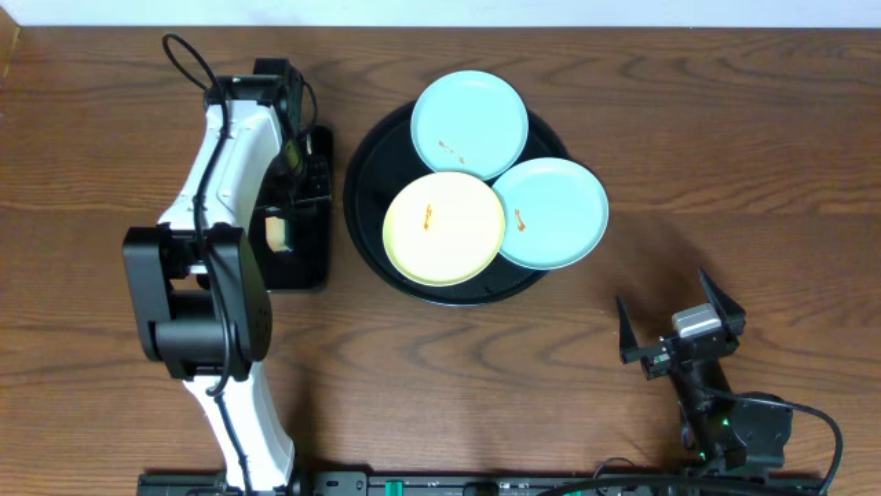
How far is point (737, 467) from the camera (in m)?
0.60
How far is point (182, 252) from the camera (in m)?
0.52
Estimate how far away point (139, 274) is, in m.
0.49
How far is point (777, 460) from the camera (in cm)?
57.4
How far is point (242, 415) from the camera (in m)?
0.58
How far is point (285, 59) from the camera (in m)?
0.73
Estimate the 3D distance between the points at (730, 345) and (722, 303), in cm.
4.8
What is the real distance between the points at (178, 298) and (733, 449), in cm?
53.3
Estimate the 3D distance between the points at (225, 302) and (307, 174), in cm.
31.6
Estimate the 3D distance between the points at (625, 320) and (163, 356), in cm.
49.0
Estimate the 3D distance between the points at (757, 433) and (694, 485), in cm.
10.0
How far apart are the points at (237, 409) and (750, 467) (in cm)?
47.6
